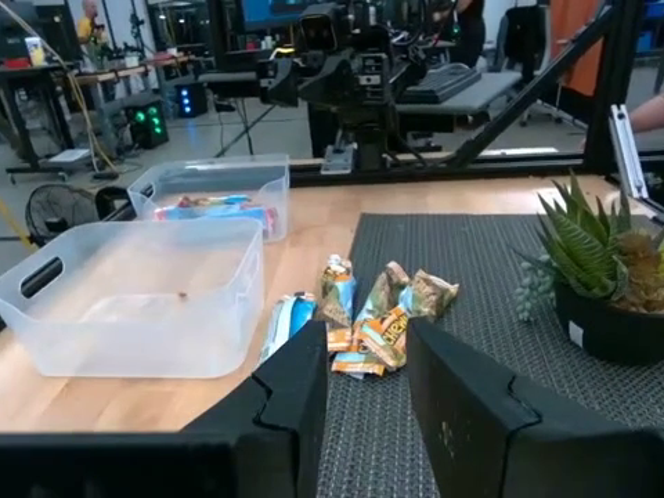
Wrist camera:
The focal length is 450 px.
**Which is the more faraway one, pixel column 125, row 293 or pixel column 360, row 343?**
Pixel column 125, row 293

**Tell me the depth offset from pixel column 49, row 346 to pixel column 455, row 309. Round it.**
Around 3 in

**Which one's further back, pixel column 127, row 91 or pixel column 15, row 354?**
Pixel column 127, row 91

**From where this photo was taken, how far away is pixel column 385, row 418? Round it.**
Around 12 in

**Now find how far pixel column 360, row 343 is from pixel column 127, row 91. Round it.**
Around 193 in

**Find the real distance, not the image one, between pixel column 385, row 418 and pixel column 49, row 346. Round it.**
Around 10 in

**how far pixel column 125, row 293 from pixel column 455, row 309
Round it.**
Around 13 in

